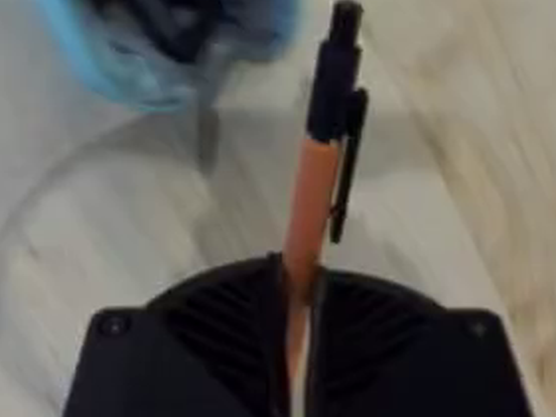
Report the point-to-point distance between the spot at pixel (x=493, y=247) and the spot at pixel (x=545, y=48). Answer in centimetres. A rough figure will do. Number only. 11
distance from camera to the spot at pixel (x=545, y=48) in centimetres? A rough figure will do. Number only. 40
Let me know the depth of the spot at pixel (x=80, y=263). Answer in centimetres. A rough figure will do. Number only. 38
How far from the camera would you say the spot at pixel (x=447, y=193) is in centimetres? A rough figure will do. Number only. 40
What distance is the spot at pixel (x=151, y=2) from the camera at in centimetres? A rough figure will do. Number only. 33
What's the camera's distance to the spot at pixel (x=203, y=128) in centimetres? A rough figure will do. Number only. 38
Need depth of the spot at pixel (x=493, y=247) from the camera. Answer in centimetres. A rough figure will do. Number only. 41
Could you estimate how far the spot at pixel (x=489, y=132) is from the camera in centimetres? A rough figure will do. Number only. 40
